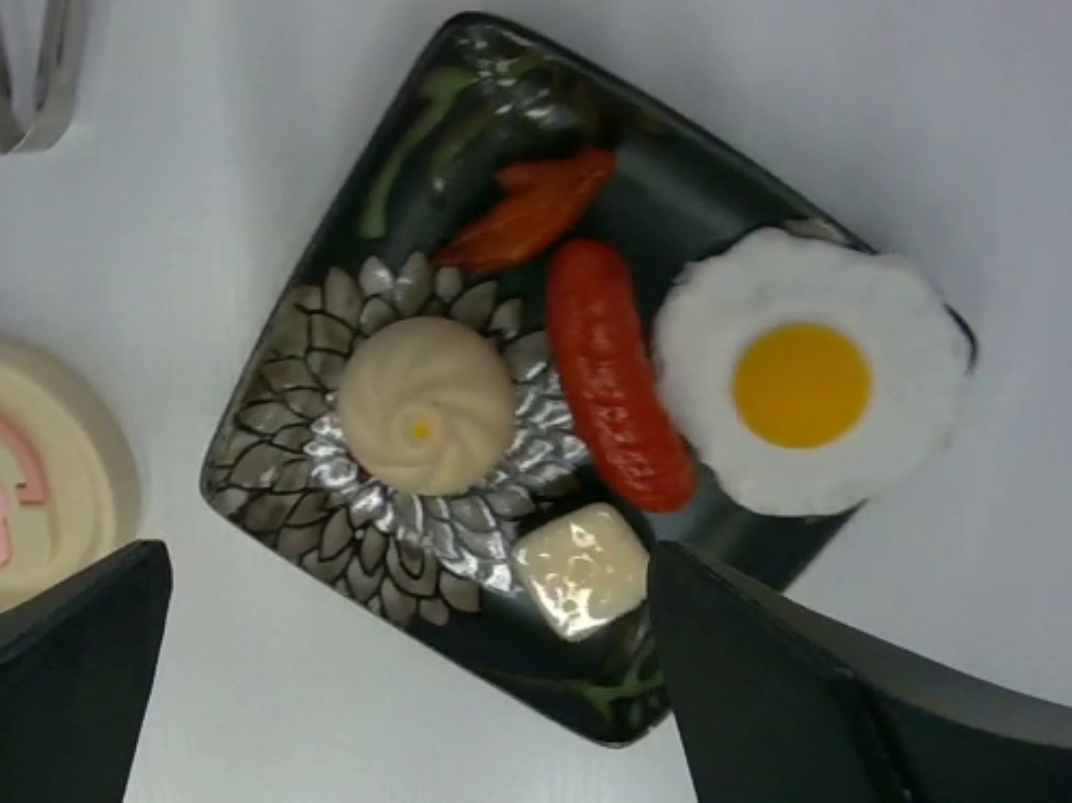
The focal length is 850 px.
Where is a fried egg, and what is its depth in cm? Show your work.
Position in the image: (808, 384)
Edges: (733, 247), (890, 483)
Apparent size = sqrt((890 - 733)**2 + (483 - 247)**2) = 283 px
Physical size ~ 8.8 cm
Distance from the camera = focal length * physical size / apparent size = 850 * 8.8 / 283 = 26.4 cm
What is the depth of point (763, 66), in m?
0.26
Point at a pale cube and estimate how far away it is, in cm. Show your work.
Position in the image: (581, 568)
Edges: (534, 599), (638, 537)
Apparent size = sqrt((638 - 534)**2 + (599 - 537)**2) = 121 px
Physical size ~ 4.1 cm
Distance from the camera = focal length * physical size / apparent size = 850 * 4.1 / 121 = 28.8 cm
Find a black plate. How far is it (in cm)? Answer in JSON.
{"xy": [451, 87], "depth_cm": 25.0}
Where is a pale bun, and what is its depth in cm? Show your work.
Position in the image: (425, 405)
Edges: (363, 341), (490, 469)
Apparent size = sqrt((490 - 363)**2 + (469 - 341)**2) = 180 px
Physical size ~ 5.8 cm
Distance from the camera = focal length * physical size / apparent size = 850 * 5.8 / 180 = 27.4 cm
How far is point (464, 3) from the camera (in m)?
0.26
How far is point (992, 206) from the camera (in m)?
0.26
